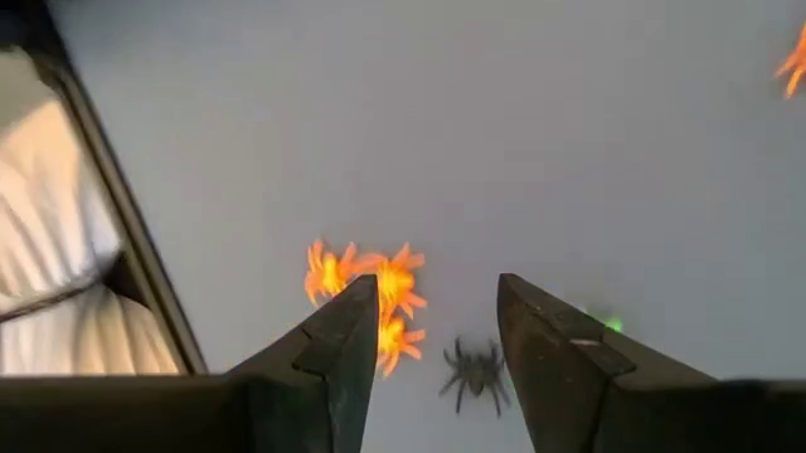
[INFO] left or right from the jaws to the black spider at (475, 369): right
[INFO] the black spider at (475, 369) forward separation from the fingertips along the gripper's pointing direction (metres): 0.05
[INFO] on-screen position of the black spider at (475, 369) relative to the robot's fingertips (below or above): below
